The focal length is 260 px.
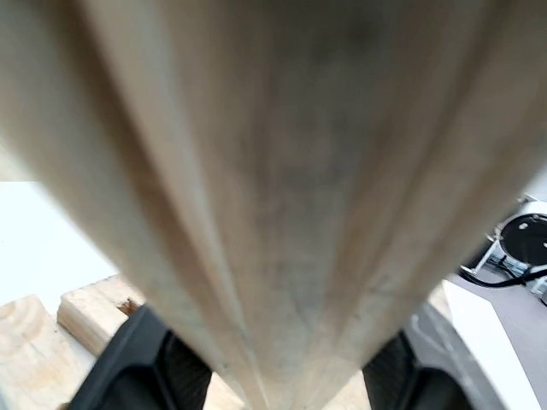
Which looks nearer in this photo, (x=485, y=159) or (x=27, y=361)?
(x=485, y=159)

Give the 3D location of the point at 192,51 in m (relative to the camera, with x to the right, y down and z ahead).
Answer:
(-0.012, -0.024, 0.036)

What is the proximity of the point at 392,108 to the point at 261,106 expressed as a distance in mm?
19

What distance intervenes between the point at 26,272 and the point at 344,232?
1.053 ft

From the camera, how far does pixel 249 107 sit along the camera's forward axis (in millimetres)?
38

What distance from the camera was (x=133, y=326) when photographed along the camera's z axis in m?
0.061

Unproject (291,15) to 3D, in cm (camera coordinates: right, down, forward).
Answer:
(0.1, -2.8, 3.4)

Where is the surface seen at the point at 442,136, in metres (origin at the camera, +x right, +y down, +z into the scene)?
(0.025, -0.014, 0.041)

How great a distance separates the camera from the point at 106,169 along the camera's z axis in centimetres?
4.4

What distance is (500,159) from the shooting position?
4.2 cm

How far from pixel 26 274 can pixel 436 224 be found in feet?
1.088

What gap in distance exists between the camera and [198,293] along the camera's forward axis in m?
0.055

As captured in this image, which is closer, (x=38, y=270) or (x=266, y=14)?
(x=266, y=14)

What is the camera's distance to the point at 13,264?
243mm

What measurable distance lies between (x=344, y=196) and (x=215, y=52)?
29 mm

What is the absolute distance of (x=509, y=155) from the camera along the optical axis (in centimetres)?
4.2

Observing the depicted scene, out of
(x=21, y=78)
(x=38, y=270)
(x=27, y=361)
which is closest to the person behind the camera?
(x=21, y=78)

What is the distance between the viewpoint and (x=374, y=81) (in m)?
0.036

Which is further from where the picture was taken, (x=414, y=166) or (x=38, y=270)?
(x=38, y=270)

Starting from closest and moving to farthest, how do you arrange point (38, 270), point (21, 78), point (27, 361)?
point (21, 78), point (27, 361), point (38, 270)

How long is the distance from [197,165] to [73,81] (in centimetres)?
2.0

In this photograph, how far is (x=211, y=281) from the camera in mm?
54
